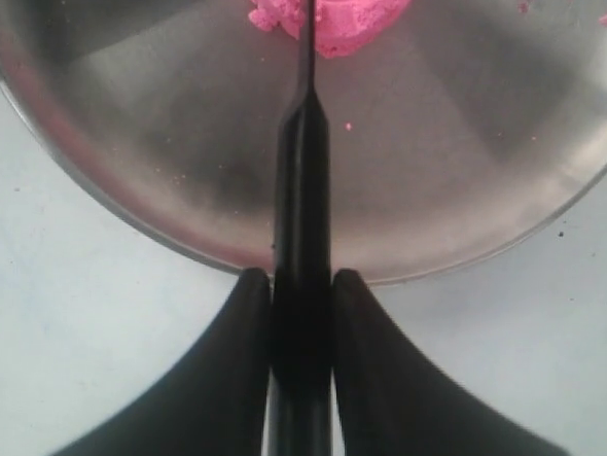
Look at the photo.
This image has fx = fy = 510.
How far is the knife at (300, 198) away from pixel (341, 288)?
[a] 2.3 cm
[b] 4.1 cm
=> [a]
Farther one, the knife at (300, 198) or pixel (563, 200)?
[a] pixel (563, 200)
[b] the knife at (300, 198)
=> [a]
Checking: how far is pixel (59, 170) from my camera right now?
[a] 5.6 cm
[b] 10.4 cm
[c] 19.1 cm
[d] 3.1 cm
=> [c]
